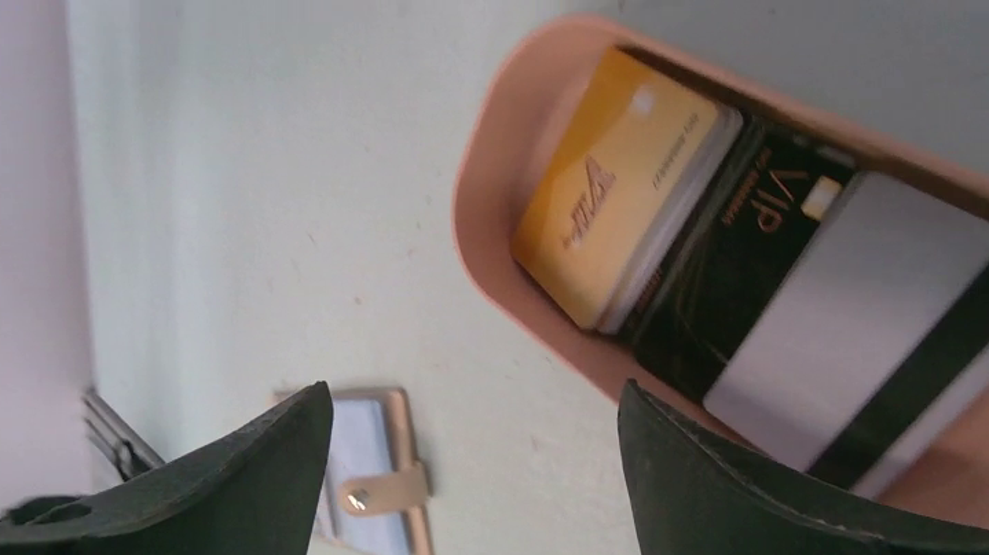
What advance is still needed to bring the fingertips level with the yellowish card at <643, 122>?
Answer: 95 mm
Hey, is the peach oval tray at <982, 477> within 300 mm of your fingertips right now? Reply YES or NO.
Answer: YES
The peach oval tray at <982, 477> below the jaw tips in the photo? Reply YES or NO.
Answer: YES
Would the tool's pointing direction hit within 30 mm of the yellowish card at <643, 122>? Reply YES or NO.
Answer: NO
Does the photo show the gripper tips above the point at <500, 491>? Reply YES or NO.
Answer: YES
